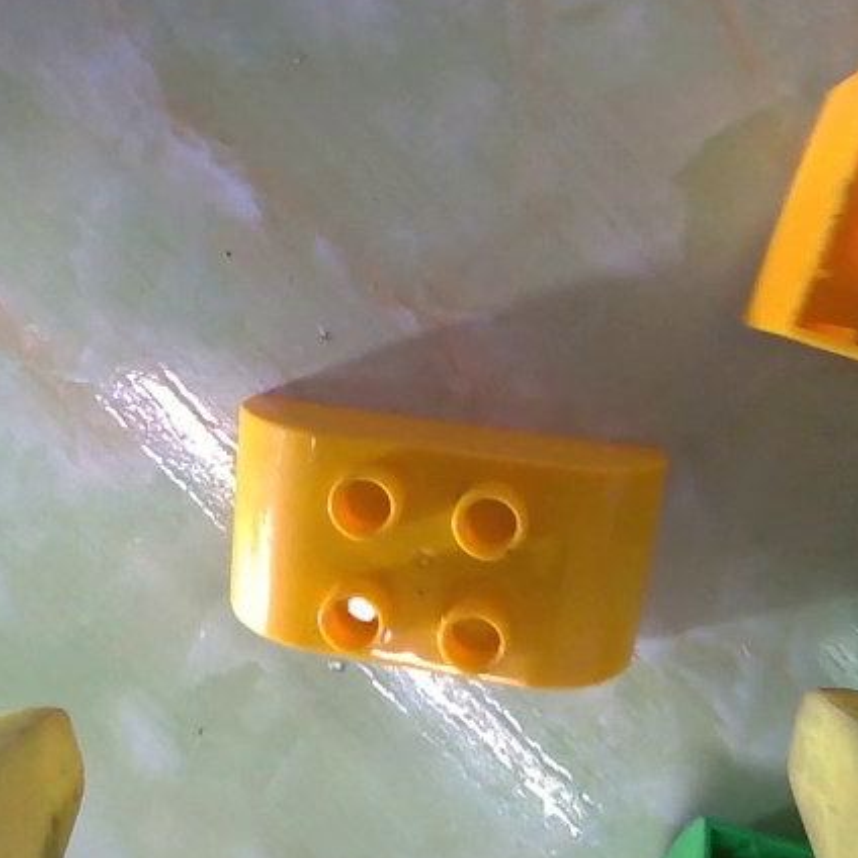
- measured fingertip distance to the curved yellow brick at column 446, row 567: 0.02 metres
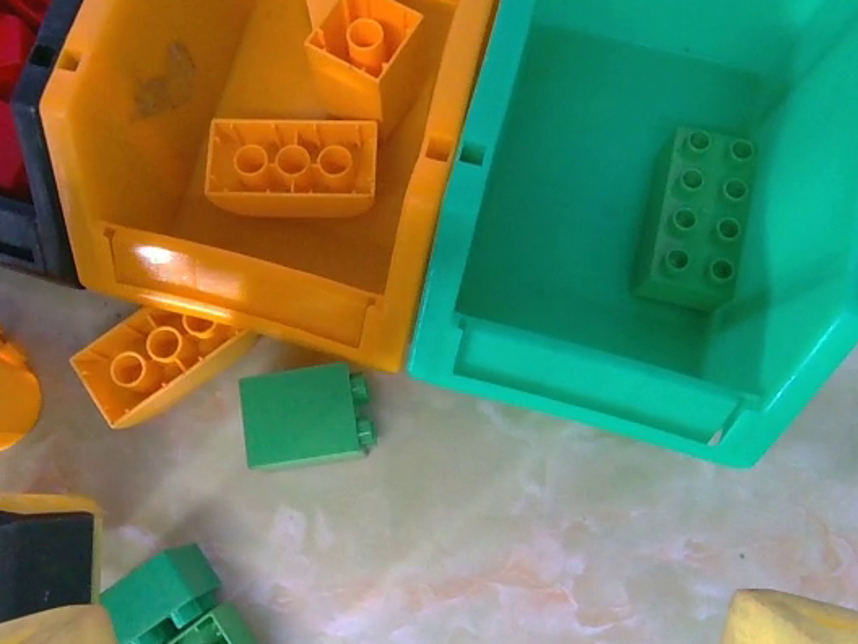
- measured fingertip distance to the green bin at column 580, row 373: 0.13 metres
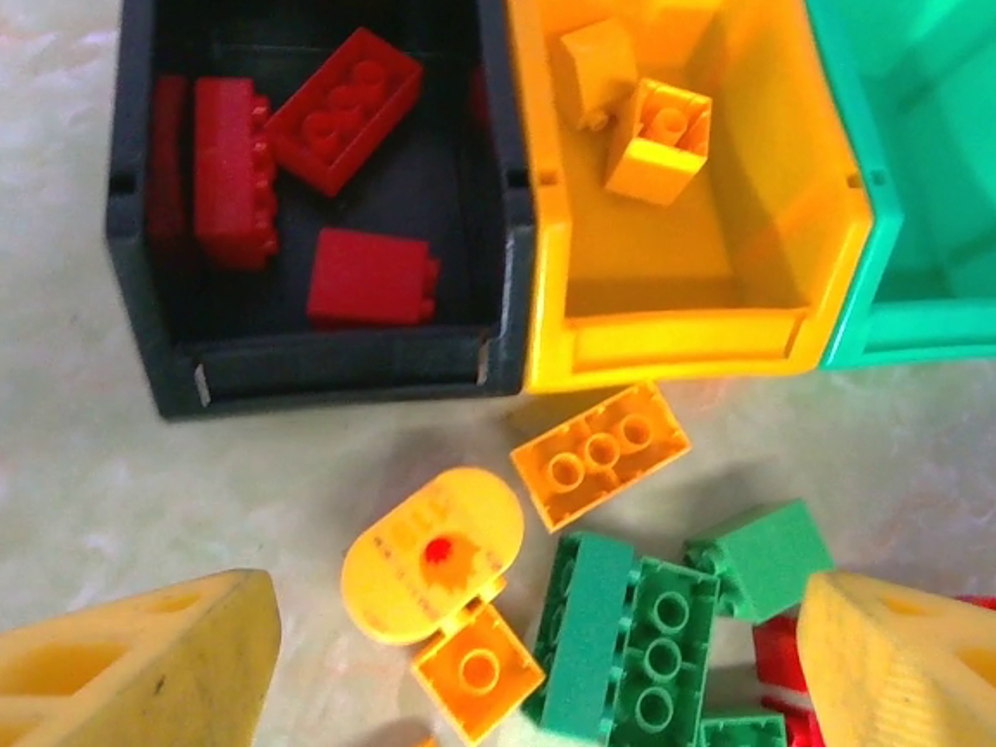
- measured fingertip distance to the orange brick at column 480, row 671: 0.15 metres
